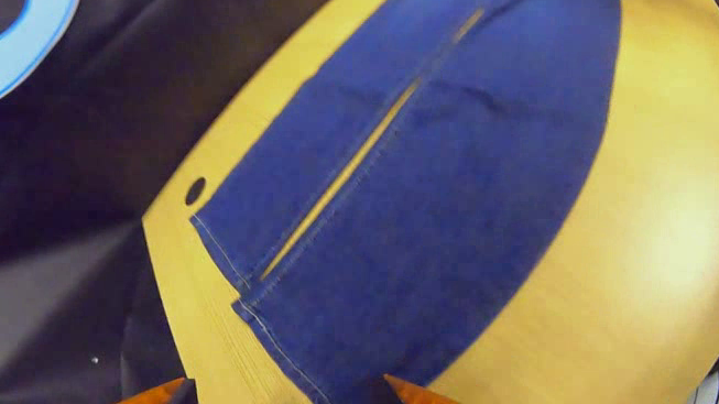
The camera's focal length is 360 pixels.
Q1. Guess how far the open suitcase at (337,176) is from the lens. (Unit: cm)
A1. No open suitcase in this image.

